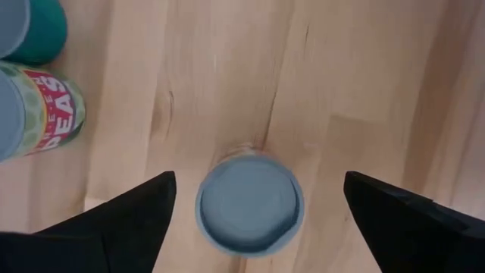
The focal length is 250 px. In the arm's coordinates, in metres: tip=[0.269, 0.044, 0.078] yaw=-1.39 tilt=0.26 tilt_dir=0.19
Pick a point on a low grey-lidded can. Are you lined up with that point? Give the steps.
Low grey-lidded can: at (250, 205)
Spot straight below the gripper: (259, 164)
Offset right in the image ~ -0.006 m
Offset up in the image ~ -0.025 m
Image right, in the arm's axes = (cos(yaw), sin(yaw)) = (cos(-1.39), sin(-1.39)) = (0.180, -0.984)
Image up, in the arm's axes = (-sin(yaw), cos(yaw)) = (0.984, 0.180)
Move = offset right * image right + offset up * image up = -0.006 * (0.180, -0.984) + (-0.025) * (0.984, 0.180) = (-0.026, 0.001) m
Goal = tip + move = (0.269, 0.044) + (-0.026, 0.001) = (0.243, 0.045) m
Length of the move = sqrt((-0.026)**2 + 0.001**2) = 0.026 m
Lined up (within 0.02 m)? 0.026 >= 0.02, so no
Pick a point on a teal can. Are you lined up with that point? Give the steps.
Teal can: at (32, 18)
Spot straight below the gripper: (259, 164)
Offset right in the image ~ -0.144 m
Offset up in the image ~ 0.088 m
Image right, in the arm's axes = (cos(yaw), sin(yaw)) = (cos(-1.39), sin(-1.39)) = (0.180, -0.984)
Image up, in the arm's axes = (-sin(yaw), cos(yaw)) = (0.984, 0.180)
Move = offset right * image right + offset up * image up = -0.144 * (0.180, -0.984) + 0.088 * (0.984, 0.180) = (0.061, 0.158) m
Goal = tip + move = (0.269, 0.044) + (0.061, 0.158) = (0.330, 0.202) m
Length of the move = sqrt(0.061**2 + 0.158**2) = 0.169 m
Lined up (within 0.02 m)? 0.169 >= 0.02, so no
